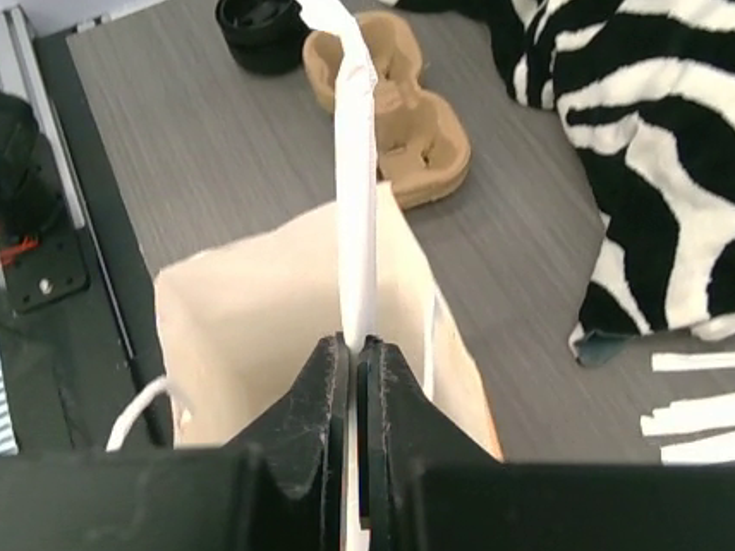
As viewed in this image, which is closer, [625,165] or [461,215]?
[625,165]

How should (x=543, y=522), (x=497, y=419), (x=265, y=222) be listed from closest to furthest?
(x=543, y=522), (x=497, y=419), (x=265, y=222)

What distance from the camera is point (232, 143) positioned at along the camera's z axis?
673mm

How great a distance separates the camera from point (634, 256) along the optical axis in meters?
0.533

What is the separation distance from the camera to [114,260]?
0.624 m

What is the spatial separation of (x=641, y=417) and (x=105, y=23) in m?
0.698

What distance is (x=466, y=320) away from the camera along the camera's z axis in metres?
0.564

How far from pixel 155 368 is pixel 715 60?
1.639ft

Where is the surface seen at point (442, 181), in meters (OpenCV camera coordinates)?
(0.062, -0.078, 0.555)

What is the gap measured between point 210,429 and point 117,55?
597 mm

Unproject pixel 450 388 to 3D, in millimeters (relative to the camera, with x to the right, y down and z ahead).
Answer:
(35, 47, 279)

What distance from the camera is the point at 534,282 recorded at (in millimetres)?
575

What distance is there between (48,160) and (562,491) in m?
0.726

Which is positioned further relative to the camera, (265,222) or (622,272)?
(265,222)

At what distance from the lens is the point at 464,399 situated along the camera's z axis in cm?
27.7

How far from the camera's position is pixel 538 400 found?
527mm

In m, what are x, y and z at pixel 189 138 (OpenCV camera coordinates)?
(-0.179, -0.139, 0.681)

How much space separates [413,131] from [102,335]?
330mm

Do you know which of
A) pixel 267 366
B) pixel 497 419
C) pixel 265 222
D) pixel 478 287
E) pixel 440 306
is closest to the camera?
pixel 440 306

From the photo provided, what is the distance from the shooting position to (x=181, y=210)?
0.639 metres

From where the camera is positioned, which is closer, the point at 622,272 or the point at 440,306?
the point at 440,306

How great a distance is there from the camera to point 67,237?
623mm

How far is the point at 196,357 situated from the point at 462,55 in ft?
1.727
